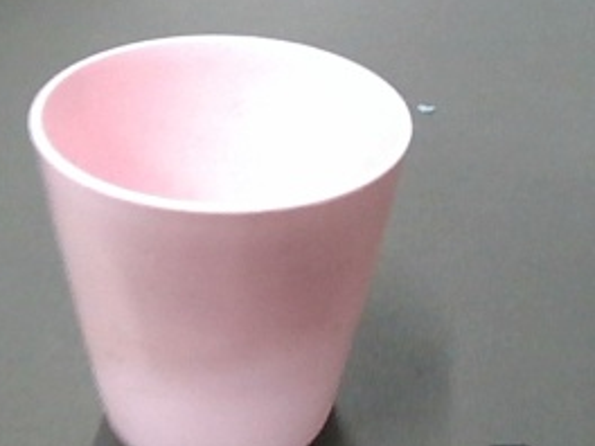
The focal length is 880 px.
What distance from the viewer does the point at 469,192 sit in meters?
0.311

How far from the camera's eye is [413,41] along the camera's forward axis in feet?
1.400

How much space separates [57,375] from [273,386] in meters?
0.071

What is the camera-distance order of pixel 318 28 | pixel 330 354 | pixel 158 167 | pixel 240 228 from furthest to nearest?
pixel 318 28 → pixel 158 167 → pixel 330 354 → pixel 240 228

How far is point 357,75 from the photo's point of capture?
0.195m

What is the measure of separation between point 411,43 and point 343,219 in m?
0.283

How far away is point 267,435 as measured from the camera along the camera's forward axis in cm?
19.4

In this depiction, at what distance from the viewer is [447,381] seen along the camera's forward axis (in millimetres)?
232

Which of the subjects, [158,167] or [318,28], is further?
[318,28]

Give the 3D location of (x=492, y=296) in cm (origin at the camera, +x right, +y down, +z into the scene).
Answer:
(5.8, 2.2, 26.3)

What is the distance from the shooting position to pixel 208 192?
21.8 centimetres

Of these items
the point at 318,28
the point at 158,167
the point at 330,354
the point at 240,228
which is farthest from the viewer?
the point at 318,28

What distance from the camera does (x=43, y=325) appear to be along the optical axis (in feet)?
0.788

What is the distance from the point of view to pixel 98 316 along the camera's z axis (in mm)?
178

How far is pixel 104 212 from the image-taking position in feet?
0.505

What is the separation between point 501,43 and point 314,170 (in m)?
0.257

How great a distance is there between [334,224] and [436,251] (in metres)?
0.129

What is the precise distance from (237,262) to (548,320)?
0.431 ft

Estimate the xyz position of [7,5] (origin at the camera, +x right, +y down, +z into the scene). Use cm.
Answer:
(-14.7, -11.0, 43.6)

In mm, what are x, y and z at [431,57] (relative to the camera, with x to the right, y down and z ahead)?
(64, -79, 412)

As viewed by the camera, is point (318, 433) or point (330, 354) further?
point (318, 433)

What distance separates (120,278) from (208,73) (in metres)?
0.065
